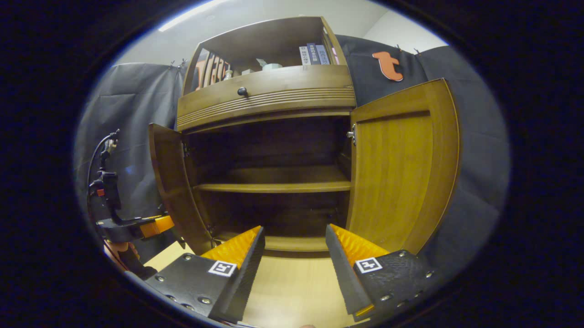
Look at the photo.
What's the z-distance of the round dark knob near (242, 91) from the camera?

13.1 inches.

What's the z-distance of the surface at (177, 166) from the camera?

14.3 inches.

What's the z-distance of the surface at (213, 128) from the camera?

15.5 inches.

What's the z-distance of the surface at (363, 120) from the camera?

11.0 inches.

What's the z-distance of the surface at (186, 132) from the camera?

15.6 inches.

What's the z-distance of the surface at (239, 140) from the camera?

28.3 inches.

